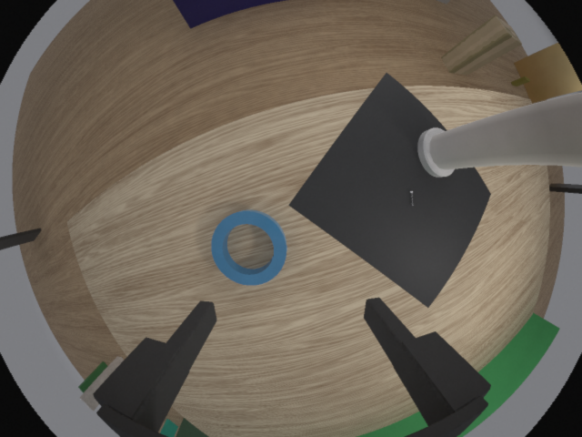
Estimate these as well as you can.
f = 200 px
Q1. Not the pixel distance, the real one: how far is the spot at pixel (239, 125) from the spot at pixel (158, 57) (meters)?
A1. About 1.263 meters

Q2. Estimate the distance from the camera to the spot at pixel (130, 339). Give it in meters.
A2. About 0.328 meters

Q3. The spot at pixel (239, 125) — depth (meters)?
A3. About 0.279 meters

